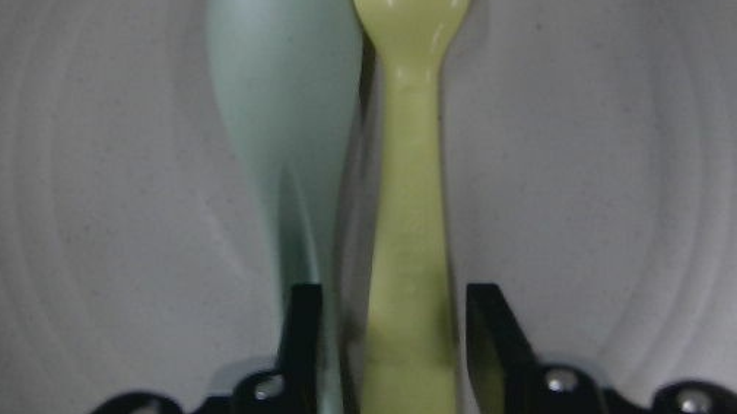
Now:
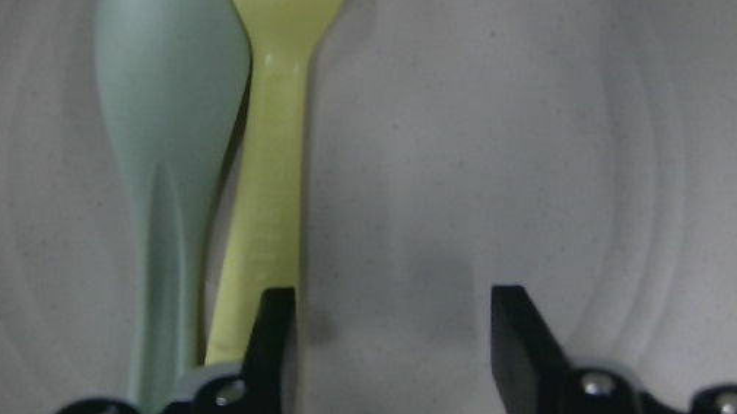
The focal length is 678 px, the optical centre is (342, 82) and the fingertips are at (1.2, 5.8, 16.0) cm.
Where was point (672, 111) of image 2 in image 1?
[718, 104]
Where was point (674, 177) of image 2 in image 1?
[721, 170]
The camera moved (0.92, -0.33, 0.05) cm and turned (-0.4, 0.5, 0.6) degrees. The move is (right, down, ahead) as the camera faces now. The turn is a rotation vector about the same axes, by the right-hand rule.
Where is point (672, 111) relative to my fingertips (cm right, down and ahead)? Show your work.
Match in image 1: (718, 104)
Lens distortion: small
Corrected for the turn = (718, 104) rotated by (0.4, -0.5, -0.6) degrees = (710, 95)
Disparity in x = 710 - 672 = 38 px
Pixels from centre = 710 - 342 = 368 px
Depth = (focal length · move right - pixels from centre · move ahead) / disparity = (678 · 0.92 - 368 · 0.05) / 38 = (623.76 - 18.4) / 38 = 605.36 / 38 = 15.9 cm
Right of the camera = (x - centre x) · depth / focal length = (672 - 342) · 15.9 / 678 = 7.7 cm
Down from the camera = (y - centre y) · depth / focal length = (111 - 82) · 15.9 / 678 = 0.7 cm
Offset = (right, down, depth) - fingertips = (7.7, 0.7, 15.9) - (1.2, 5.8, 16.0) = (6.5, -5.1, -0.1) cm
Would the fingertips close on that exact spot? no
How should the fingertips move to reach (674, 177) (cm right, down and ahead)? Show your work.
Match in image 1: (721, 170)
Lens distortion: small
Corrected for the turn = (721, 170) rotated by (0.4, -0.5, -0.6) degrees = (714, 161)
Disparity in x = 714 - 674 = 40 px
Pixels from centre = 714 - 342 = 372 px
Depth = (focal length · move right - pixels from centre · move ahead) / disparity = (678 · 0.92 - 372 · 0.05) / 40 = (623.76 - 18.6) / 40 = 605.16 / 40 = 15.1 cm
Right of the camera = (x - centre x) · depth / focal length = (674 - 342) · 15.1 / 678 = 7.4 cm
Down from the camera = (y - centre y) · depth / focal length = (177 - 82) · 15.1 / 678 = 2.1 cm
Offset = (right, down, depth) - fingertips = (7.4, 2.1, 15.1) - (1.2, 5.8, 16.0) = (6.2, -3.7, -0.9) cm
Would the fingertips close on that exact spot? no
